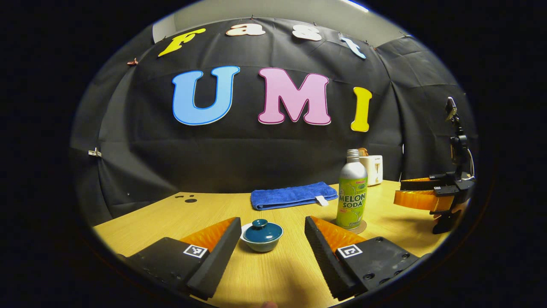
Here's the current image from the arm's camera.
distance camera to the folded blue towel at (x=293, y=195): 479 millimetres
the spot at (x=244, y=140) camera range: 586 millimetres
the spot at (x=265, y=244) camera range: 168 millimetres
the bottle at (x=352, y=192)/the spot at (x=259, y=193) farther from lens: the spot at (x=259, y=193)
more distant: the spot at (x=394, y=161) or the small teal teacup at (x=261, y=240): the spot at (x=394, y=161)
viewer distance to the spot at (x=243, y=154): 596 millimetres
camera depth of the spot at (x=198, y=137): 548 millimetres
